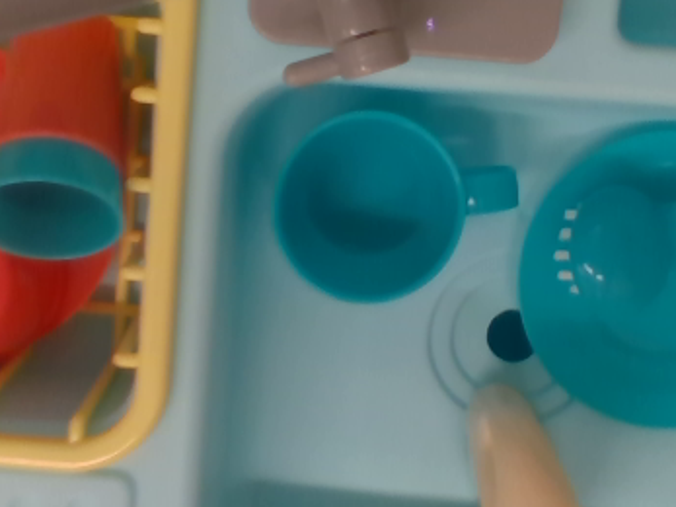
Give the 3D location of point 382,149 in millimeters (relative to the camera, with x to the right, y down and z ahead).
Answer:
(15, -34, 389)

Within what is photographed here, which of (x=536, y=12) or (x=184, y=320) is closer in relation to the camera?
(x=536, y=12)

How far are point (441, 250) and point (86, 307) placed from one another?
119 millimetres

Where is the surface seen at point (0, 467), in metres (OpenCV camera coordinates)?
(-0.096, 0.060, 0.346)

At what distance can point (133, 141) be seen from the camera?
34.5 centimetres

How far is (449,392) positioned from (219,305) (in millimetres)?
98

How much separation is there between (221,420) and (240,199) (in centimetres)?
7.0

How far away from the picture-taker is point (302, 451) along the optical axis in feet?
1.353

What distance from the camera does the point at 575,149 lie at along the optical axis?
1.293 ft

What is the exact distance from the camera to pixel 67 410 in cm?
35.9

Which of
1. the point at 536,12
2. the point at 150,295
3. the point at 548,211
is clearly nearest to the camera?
the point at 536,12

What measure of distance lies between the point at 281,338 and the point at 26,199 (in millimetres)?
104

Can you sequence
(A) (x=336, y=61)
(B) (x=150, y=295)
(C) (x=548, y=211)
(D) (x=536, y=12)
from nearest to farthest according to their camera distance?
1. (A) (x=336, y=61)
2. (D) (x=536, y=12)
3. (B) (x=150, y=295)
4. (C) (x=548, y=211)

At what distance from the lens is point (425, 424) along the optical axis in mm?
412

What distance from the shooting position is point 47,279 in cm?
36.8

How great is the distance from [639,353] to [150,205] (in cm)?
17.3

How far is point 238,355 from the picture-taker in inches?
15.59

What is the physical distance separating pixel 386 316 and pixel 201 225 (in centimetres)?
9.2

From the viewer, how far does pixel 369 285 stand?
37.0 cm

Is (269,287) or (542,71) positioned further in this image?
(269,287)

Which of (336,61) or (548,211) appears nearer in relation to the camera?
(336,61)

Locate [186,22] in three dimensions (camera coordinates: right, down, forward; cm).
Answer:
(-4.2, -6.3, 32.3)

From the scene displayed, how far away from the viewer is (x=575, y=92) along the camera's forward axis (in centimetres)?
33.4
